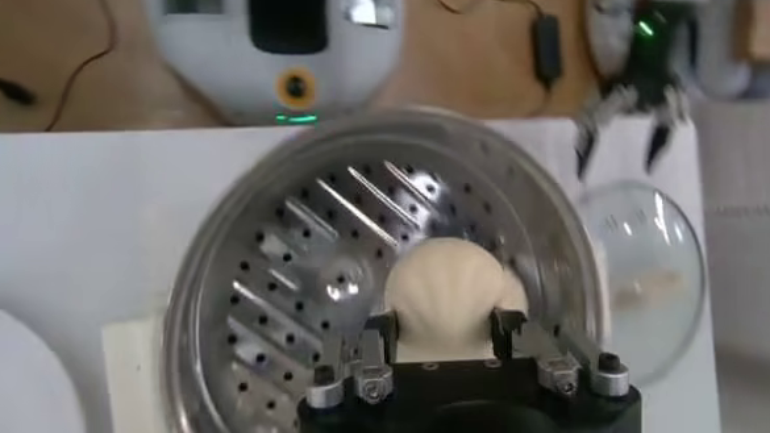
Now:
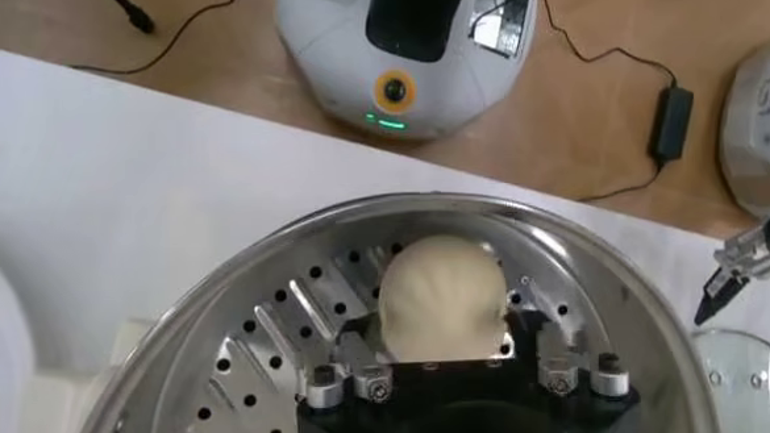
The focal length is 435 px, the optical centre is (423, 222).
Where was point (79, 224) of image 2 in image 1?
[69, 261]
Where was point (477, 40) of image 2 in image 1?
[355, 20]
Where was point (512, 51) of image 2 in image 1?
[391, 22]
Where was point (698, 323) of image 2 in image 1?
[581, 183]
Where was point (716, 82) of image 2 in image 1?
[574, 0]
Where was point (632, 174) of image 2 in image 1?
[527, 100]
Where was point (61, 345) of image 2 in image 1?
[90, 364]
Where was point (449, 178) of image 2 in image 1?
hidden
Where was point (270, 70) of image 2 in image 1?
[170, 103]
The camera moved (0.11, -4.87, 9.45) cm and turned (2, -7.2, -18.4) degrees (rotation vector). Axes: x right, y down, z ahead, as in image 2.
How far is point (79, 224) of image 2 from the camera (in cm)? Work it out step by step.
In image 1: (69, 261)
Lens distortion: small
Without the rotation = (69, 261) rotated by (-2, 7.2, 18.4) degrees = (154, 176)
Shift in x = 154 - 79 = 75 px
Pixels from centre = 154 - 423 = -269 px
Depth = (focal length * move right - pixels from centre * move ahead) / shift = (435 * 0.11 - (-269) * 9.45) / 75 = (47.85 - (-2542.05)) / 75 = 2589.9 / 75 = 34.5 cm
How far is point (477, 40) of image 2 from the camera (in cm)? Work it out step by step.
In image 1: (355, 20)
Lens distortion: small
Without the rotation = (355, 20) rotated by (-2, 7.2, 18.4) degrees = (473, 36)
Shift in x = 473 - 477 = -4 px, too small to triangulate
Estimated depth: about 94.3 cm
